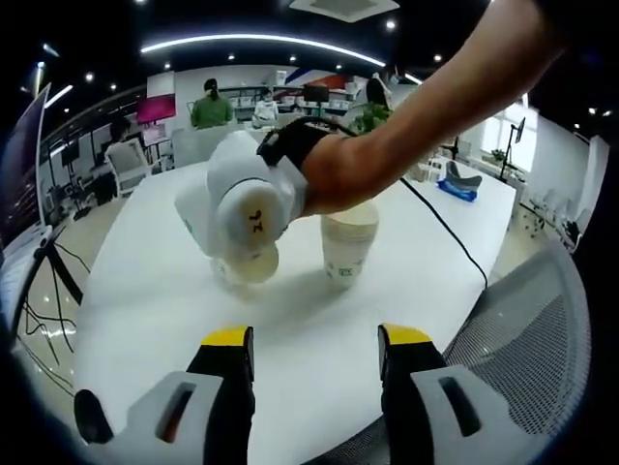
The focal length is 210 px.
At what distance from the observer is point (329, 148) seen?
13.9 centimetres

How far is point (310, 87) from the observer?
3.325 meters

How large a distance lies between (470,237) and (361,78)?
613.1cm

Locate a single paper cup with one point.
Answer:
[251,263]

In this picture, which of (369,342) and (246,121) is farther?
(246,121)

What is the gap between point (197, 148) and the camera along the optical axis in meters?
0.918

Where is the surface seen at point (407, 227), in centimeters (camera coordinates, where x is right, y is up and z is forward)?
(21.3, 1.5, 44.3)

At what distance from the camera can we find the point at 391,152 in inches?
5.31

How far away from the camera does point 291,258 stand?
1.117 feet

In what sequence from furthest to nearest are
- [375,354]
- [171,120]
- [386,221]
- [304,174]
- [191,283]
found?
1. [171,120]
2. [386,221]
3. [191,283]
4. [375,354]
5. [304,174]

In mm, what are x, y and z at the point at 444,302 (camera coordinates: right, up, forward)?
(198, -107, 258)

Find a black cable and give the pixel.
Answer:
(453, 234)

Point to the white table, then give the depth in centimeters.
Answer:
(145, 291), 24.2 centimeters

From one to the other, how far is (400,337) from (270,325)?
18.5cm

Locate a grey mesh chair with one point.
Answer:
(542, 339)

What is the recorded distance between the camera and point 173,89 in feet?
9.013

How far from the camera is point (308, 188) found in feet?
0.483

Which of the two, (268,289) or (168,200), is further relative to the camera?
(168,200)

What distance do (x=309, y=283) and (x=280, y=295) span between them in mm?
48

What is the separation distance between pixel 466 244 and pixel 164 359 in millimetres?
605

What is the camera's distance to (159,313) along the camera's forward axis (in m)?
0.215
